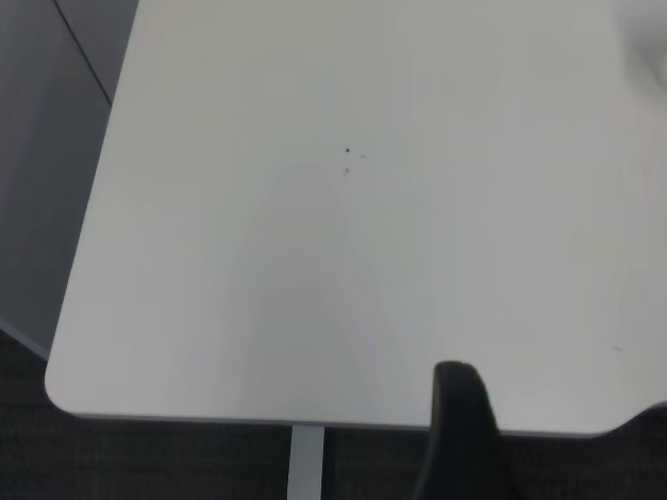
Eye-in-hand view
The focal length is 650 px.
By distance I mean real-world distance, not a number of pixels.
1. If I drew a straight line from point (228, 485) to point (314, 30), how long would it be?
90.3 centimeters
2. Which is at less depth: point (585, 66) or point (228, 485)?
point (585, 66)
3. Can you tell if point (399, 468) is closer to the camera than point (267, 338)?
no
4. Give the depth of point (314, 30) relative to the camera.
63.3 centimeters
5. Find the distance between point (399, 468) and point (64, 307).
87.0 centimeters
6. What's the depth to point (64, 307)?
50.9 centimeters
